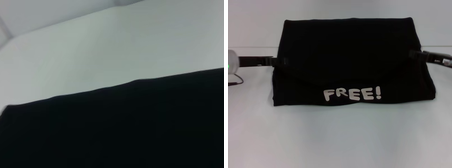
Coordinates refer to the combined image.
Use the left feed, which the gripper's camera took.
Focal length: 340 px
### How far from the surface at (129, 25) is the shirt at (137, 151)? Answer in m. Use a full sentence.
The distance separating the shirt at (137, 151) and the surface at (129, 25) is roughly 0.430 m.

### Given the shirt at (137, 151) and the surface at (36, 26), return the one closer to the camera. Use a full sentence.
Measured from the camera, the closer of the shirt at (137, 151) and the surface at (36, 26) is the shirt at (137, 151).

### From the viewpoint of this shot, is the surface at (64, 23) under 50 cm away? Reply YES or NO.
NO

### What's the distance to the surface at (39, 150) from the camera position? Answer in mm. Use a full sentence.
The camera is separated from the surface at (39, 150) by 493 mm.

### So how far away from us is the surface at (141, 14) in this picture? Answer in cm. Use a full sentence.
Looking through the camera, the surface at (141, 14) is about 80.4 cm away.

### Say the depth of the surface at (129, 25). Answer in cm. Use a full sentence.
The surface at (129, 25) lies at roughly 77.8 cm from the camera.

